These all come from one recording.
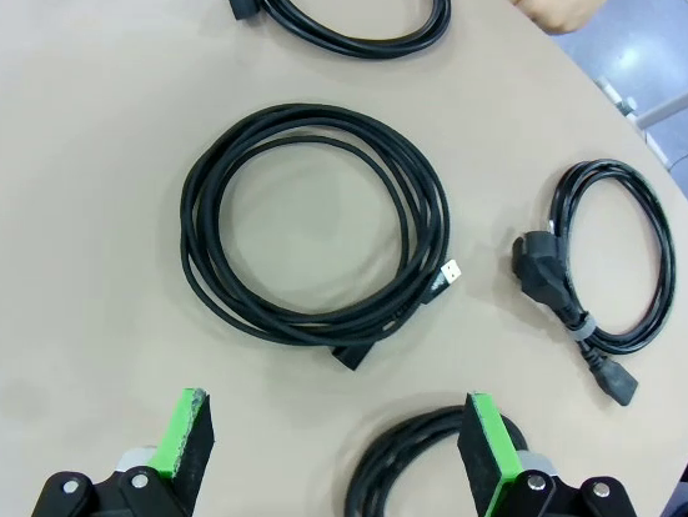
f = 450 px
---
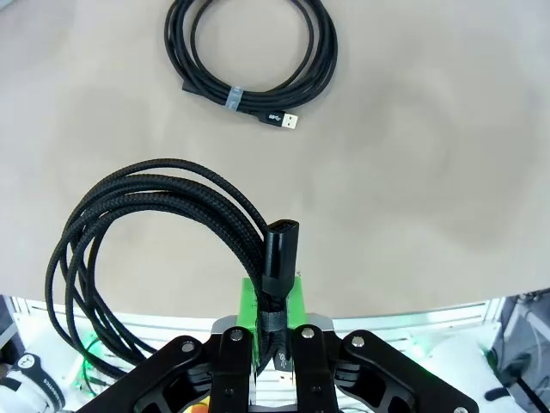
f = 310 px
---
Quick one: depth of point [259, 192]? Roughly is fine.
Roughly 295 mm.
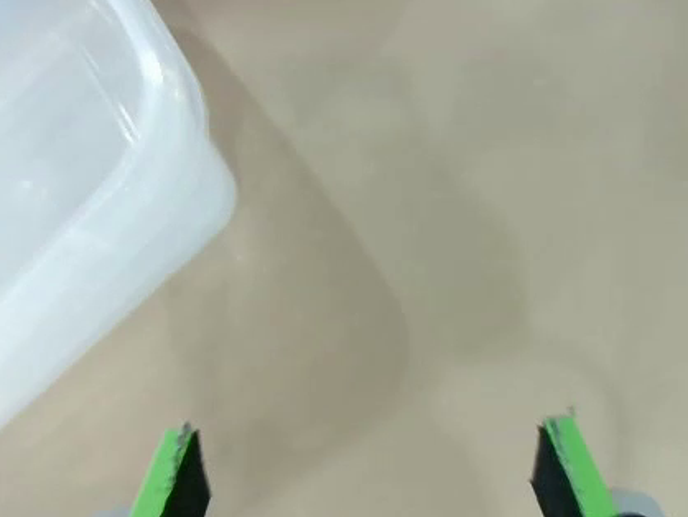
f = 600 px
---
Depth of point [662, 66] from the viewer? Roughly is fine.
Looks like 248 mm.
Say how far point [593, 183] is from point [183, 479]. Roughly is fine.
I'd say 211 mm.
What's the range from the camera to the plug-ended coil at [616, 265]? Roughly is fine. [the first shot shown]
That's 320 mm.
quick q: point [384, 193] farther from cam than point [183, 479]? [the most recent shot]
yes
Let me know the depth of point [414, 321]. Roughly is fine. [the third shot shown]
Estimated at 256 mm.
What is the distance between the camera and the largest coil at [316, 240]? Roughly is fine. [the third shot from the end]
Roughly 269 mm.
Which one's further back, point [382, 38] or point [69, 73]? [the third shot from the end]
Looks like point [382, 38].
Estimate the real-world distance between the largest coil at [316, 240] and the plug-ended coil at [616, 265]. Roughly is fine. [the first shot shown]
It comes to 241 mm.
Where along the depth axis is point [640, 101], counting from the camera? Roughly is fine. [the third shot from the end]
Point [640, 101] sits about 1539 mm away.
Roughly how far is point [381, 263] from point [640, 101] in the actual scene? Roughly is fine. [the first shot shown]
1879 mm or so.
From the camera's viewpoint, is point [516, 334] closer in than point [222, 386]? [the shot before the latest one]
no
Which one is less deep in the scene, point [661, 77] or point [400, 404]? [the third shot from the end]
Point [400, 404], it seems.
